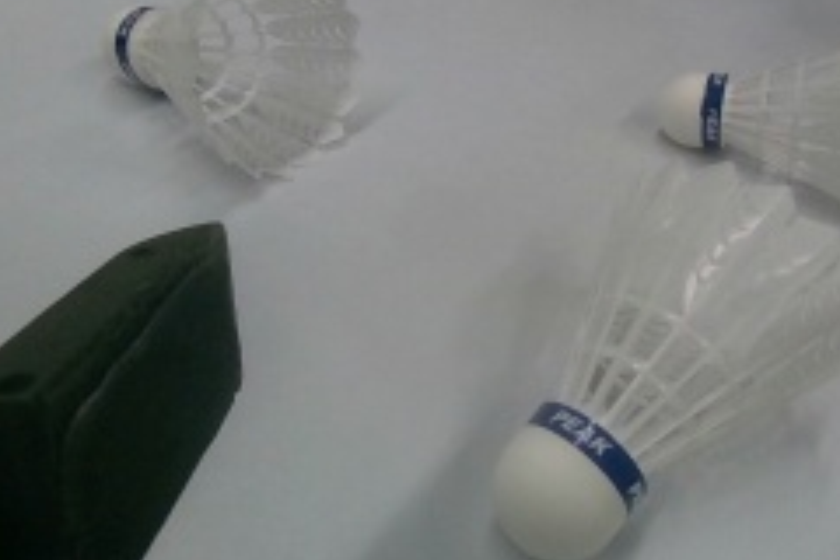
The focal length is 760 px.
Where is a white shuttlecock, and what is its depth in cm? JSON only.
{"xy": [726, 323], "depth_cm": 15.0}
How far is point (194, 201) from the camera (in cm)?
21.4
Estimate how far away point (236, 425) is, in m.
0.162
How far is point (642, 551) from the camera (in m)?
0.154
